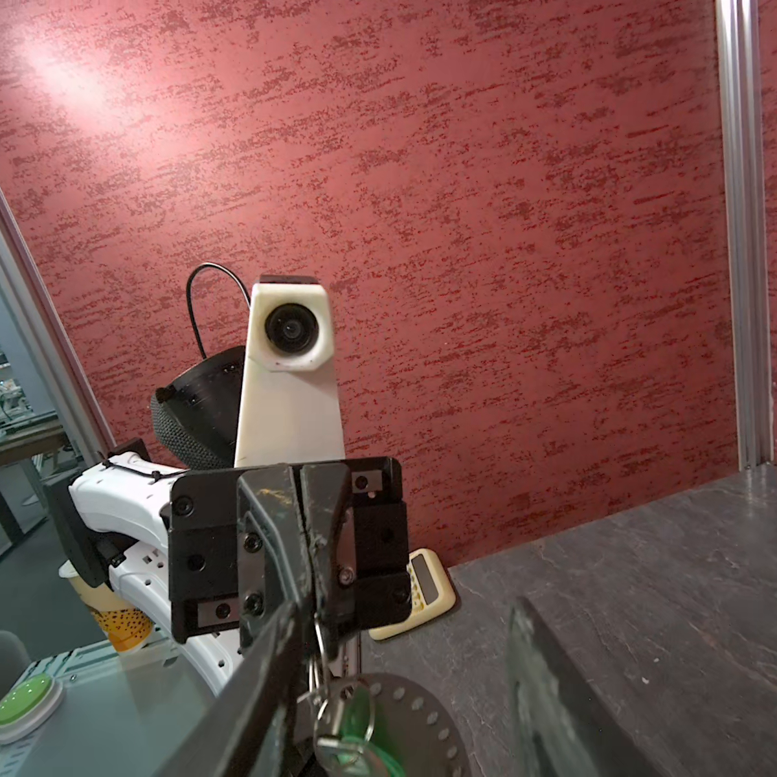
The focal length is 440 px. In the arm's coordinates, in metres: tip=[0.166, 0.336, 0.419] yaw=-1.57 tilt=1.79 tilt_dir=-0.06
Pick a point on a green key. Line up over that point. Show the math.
Green key: at (355, 730)
Where the gripper would land: below the image
Offset right in the image: about -0.020 m
Offset up in the image: about 0.012 m
Image right, in the arm's axes = (cos(yaw), sin(yaw)) = (cos(-1.57), sin(-1.57)) = (0.001, -1.000)
Image up, in the arm's axes = (-sin(yaw), cos(yaw)) = (1.000, 0.001)
Move = offset right * image right + offset up * image up = -0.020 * (0.001, -1.000) + 0.012 * (1.000, 0.001) = (0.012, 0.020) m
New position = tip + move = (0.166, 0.336) + (0.012, 0.020) = (0.178, 0.356) m
Distance to move = sqrt(0.012^2 + 0.020^2) = 0.023 m
Lined up already (within 0.02 m)? 0.023 >= 0.02, so no
